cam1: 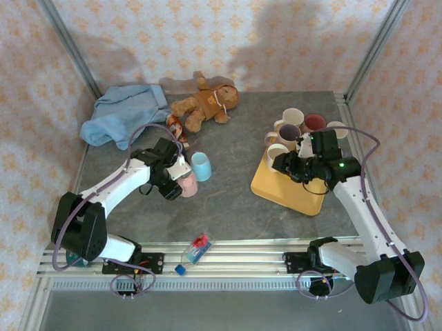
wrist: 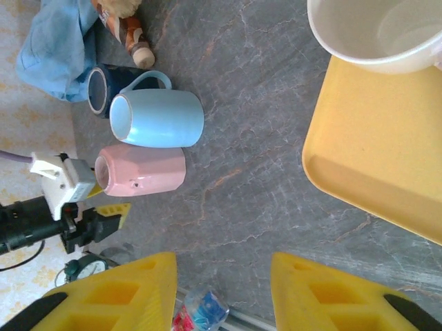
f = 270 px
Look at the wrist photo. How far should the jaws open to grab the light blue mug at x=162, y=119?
0.120 m
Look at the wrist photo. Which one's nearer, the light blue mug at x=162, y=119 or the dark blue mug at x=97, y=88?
the light blue mug
